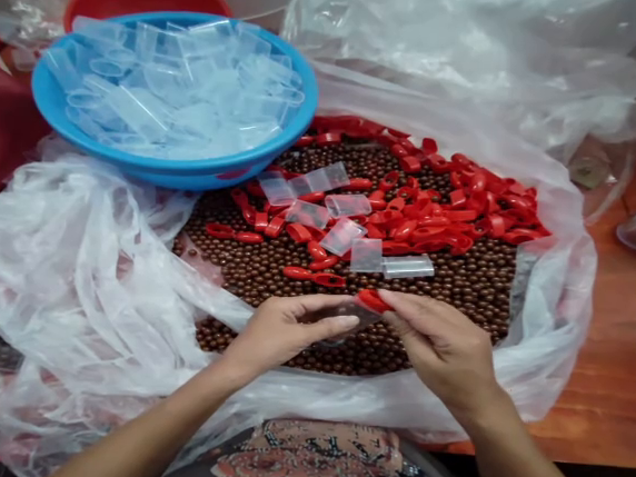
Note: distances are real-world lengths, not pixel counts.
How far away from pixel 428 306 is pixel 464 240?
170 mm

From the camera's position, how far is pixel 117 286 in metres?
0.326

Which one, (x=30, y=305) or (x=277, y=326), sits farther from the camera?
(x=30, y=305)

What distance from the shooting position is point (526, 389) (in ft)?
1.153

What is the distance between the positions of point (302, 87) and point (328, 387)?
46.3 cm

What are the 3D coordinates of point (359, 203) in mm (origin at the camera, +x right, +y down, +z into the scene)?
(49, -52, 472)

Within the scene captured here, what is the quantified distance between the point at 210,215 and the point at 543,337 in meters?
0.444

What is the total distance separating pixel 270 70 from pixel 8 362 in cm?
56.2

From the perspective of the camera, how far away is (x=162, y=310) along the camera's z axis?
0.324 m

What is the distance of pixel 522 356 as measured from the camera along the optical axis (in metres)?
0.360

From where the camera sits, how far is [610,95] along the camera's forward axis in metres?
0.565

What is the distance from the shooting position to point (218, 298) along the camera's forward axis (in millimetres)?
370

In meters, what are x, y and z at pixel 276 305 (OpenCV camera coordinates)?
(-0.036, 0.075, 0.279)

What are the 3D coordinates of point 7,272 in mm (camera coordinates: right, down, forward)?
(-301, 42, 304)

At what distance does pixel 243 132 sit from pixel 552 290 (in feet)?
1.416

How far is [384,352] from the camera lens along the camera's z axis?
1.224 ft

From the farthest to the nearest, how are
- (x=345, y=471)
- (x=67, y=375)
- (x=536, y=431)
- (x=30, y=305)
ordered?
(x=536, y=431)
(x=30, y=305)
(x=67, y=375)
(x=345, y=471)

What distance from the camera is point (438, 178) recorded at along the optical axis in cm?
53.6

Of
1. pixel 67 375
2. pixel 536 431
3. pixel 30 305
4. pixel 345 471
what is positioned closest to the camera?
pixel 345 471

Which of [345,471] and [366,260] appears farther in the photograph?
[366,260]

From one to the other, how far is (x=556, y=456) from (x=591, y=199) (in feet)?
1.504

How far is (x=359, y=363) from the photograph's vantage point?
36.6 cm

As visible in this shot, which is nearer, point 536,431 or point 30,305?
point 30,305
